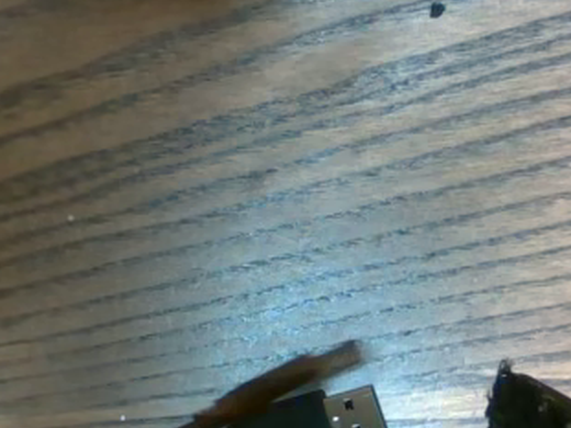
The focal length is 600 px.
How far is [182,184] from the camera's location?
0.420 feet

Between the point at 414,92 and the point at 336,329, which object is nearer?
the point at 414,92

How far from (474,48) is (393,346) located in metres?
0.07

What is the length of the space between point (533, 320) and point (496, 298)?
0.038 feet

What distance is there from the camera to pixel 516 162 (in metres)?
0.13

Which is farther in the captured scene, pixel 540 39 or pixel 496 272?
pixel 496 272

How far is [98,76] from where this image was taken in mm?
116

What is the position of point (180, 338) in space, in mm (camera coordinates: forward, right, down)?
(145, -26, 30)

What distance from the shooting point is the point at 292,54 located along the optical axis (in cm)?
11.8

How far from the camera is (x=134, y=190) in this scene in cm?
12.7

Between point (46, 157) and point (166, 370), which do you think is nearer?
point (46, 157)

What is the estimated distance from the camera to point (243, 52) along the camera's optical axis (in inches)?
4.61

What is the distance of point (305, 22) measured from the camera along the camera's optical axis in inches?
4.57

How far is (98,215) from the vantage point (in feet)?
0.42

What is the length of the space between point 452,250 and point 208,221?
55mm

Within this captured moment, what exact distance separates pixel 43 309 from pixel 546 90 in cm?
12.1

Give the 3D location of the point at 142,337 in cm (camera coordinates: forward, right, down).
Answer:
(14.4, -3.5, 3.0)
